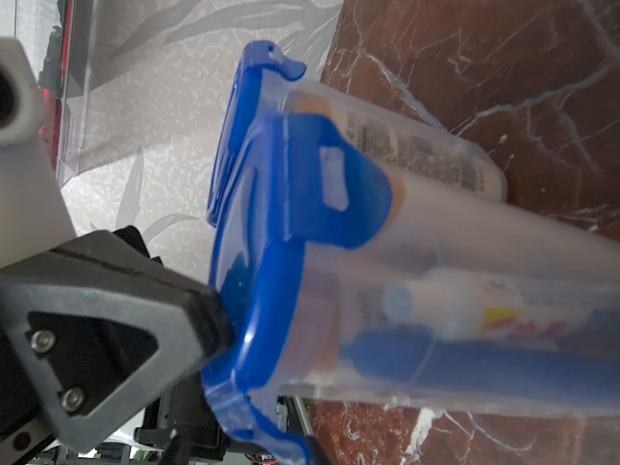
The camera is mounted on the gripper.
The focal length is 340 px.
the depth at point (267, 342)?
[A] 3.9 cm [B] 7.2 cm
[B]

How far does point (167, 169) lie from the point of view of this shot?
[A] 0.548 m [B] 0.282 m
[A]

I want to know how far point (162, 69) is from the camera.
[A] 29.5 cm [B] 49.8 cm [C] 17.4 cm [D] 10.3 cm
[B]

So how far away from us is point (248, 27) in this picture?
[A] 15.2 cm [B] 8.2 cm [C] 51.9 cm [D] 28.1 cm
[C]

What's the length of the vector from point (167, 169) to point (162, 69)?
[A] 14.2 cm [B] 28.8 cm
[A]

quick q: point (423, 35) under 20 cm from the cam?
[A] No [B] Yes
[A]

